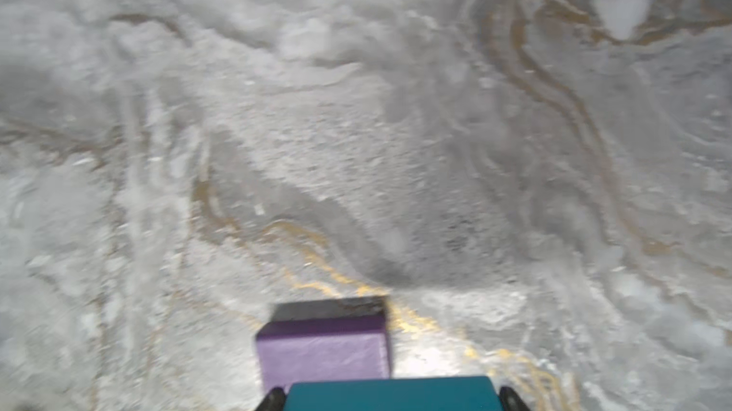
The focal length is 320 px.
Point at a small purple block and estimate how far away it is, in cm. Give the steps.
Pixel: (333, 348)
Edge pixels: (259, 359), (387, 342)
Size in the image = sqrt((387 - 259)**2 + (359 - 342)**2) = 129 px
True size ~ 6.0 cm
Depth = focal length * true size / size in the image = 320 * 6.0 / 129 = 14.9 cm
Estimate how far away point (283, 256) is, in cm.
15.7
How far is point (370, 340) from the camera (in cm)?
14.3
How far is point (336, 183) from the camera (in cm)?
15.0
